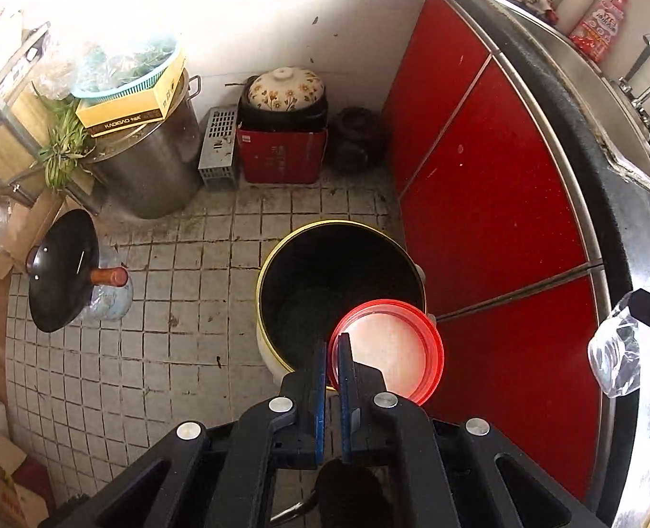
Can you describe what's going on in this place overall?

This looks like a kitchen corner with a grey tiled floor and glossy red cabinets under a dark counter with a sink. Pots, boxes and other kitchen items are stored along the wall and on the floor. A black gripper reaches in from the bottom, with a red-rimmed round item at its jaws above a large open container.

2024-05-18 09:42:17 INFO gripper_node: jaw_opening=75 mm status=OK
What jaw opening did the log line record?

75 mm

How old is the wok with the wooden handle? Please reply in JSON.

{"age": null, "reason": "The photo can't show how old it is."}

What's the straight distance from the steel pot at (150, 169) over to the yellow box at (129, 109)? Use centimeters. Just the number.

21.9

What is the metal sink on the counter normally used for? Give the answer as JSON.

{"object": "sink", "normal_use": "washing dishes, food and hands"}

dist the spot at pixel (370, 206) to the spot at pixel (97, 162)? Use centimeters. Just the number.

89.1

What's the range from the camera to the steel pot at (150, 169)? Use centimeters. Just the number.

70.9

